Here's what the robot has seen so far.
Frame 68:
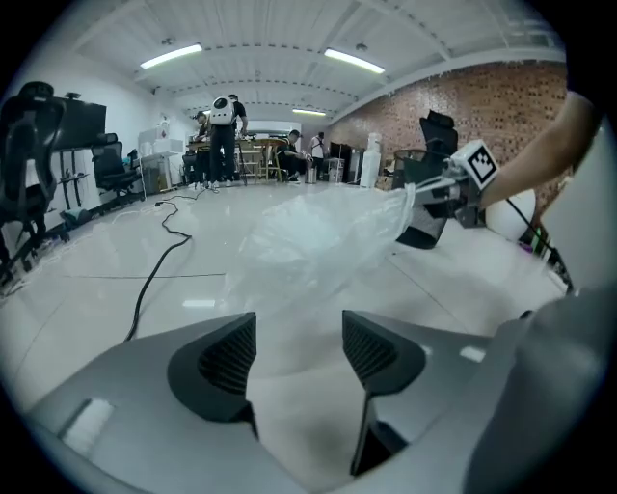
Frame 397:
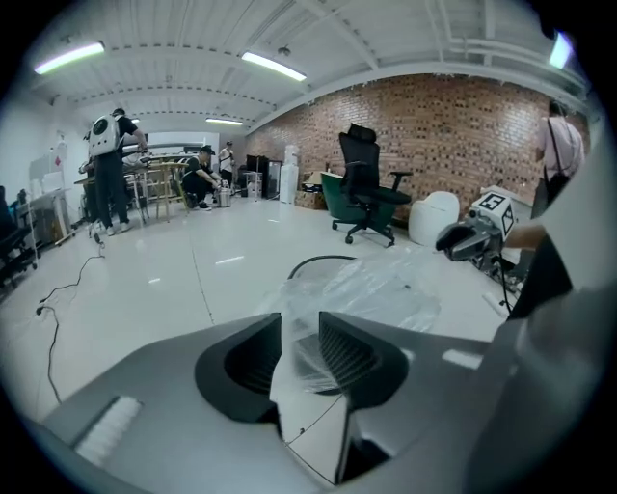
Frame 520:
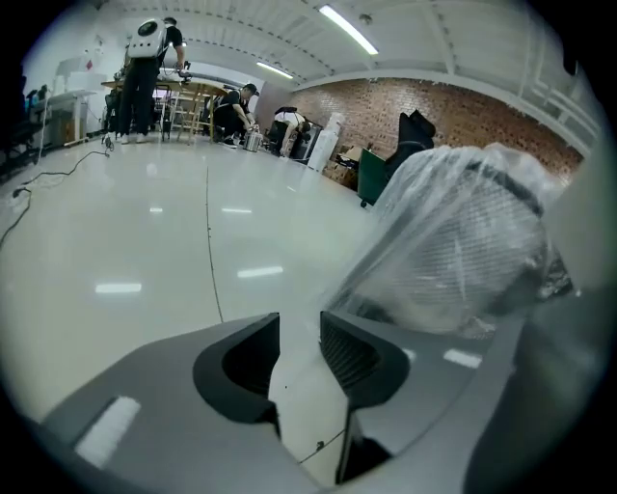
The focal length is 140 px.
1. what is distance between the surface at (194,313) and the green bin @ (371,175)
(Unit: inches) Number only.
83.5
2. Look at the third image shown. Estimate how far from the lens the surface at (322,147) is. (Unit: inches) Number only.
102.6
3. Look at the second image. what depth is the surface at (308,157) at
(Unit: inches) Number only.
115.7
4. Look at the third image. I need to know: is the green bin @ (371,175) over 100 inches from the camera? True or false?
false
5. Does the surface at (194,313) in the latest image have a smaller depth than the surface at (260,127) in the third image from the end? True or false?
true
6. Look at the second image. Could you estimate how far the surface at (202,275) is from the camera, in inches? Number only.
24.5
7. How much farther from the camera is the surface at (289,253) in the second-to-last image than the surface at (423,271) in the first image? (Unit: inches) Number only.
25.4
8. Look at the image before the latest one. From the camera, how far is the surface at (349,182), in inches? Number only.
43.8
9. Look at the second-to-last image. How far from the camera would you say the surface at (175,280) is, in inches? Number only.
21.7
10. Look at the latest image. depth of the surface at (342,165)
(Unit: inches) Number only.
90.5
